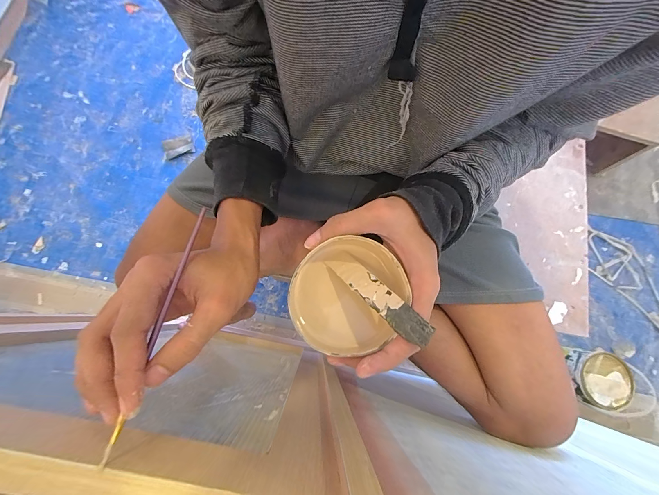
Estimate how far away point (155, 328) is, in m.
0.19
